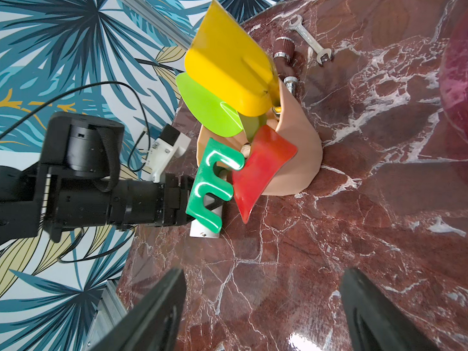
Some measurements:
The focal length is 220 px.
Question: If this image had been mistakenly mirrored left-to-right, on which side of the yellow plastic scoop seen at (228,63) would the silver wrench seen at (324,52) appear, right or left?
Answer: left

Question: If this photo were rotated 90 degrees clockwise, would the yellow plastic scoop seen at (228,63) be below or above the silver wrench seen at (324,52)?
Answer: above

